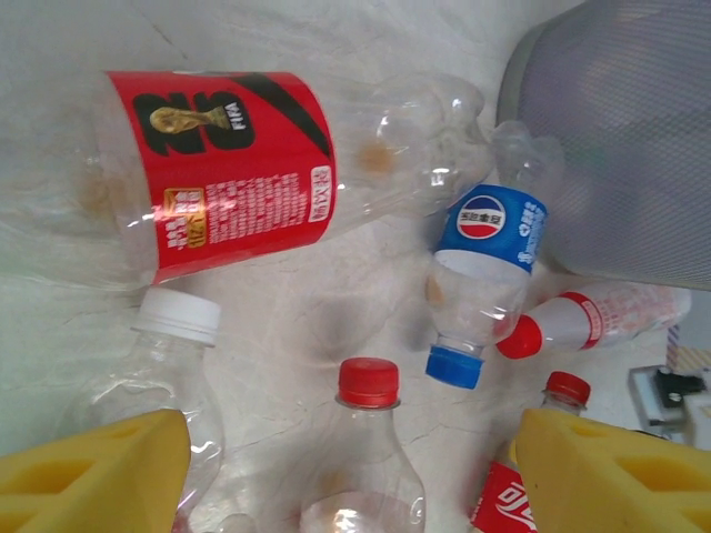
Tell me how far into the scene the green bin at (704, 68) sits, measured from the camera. I can't answer that: there isn't a green bin in the photo.
How far back from the lens is the white-capped bottle? around 190 mm
dist the surface at (72, 237) to the surface at (157, 443)? around 123 mm
Any big red-labelled bottle in view? Reply YES or NO. YES
What distance is the surface at (186, 299) from the camera at? around 162 mm
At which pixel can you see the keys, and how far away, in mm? I can't tell, because I don't see any keys.
